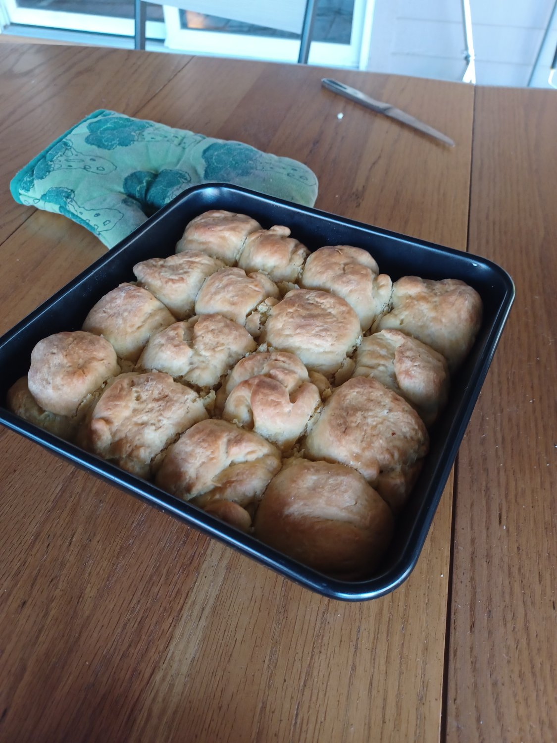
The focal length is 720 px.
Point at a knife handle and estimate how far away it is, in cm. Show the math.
Location: (354, 95)
Edges: (322, 80), (387, 110)
Apparent span = sqrt((387 - 322)^2 + (110 - 80)^2) = 72 px
Actual span ≈ 8.2 cm
Depth = focal length * actual span / apparent span = 720 * 8.2 / 72 = 82.0 cm
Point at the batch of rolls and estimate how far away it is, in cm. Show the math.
Location: (264, 385)
Edges: (34, 355), (442, 403)
Apparent span = sqrt((442 - 34)^2 + (403 - 355)^2) = 411 px
Actual span ≈ 26.8 cm
Depth = focal length * actual span / apparent span = 720 * 26.8 / 411 = 46.9 cm
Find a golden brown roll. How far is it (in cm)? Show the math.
Location: (325, 518)
Edges: (266, 490), (386, 548)
Apparent span = sqrt((386 - 266)^2 + (548 - 490)^2) = 133 px
Actual span ≈ 7.8 cm
Depth = focal length * actual span / apparent span = 720 * 7.8 / 133 = 42.2 cm
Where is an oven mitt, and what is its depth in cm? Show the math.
Location: (143, 172)
Edges: (14, 177), (308, 168)
Apparent span = sqrt((308 - 14)^2 + (177 - 168)^2) = 294 px
Actual span ≈ 27.0 cm
Depth = focal length * actual span / apparent span = 720 * 27.0 / 294 = 66.1 cm
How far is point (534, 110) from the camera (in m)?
0.816
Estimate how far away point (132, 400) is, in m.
0.457
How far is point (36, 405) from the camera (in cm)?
47.2
